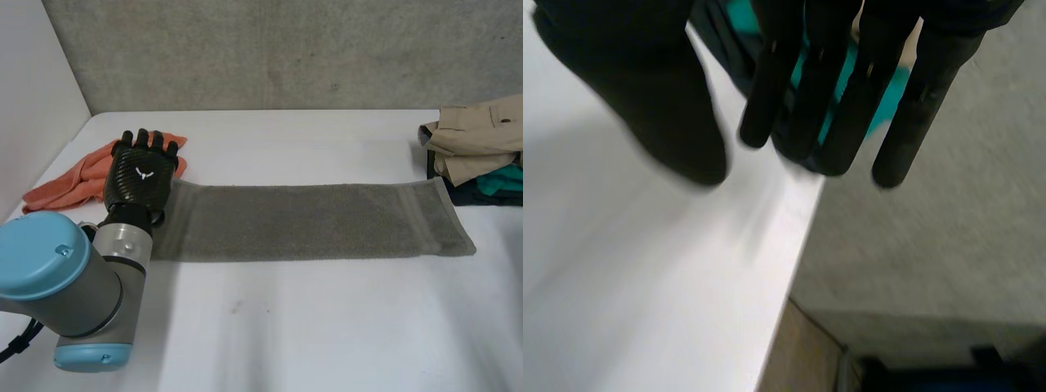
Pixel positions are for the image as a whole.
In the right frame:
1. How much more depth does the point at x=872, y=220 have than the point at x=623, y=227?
Approximately 0.742 m
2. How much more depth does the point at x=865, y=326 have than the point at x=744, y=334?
Approximately 1.063 m
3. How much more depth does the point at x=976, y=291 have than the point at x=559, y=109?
Approximately 0.806 m
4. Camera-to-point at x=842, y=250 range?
Approximately 1.016 m
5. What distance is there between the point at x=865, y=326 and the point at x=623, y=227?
Approximately 1.279 m
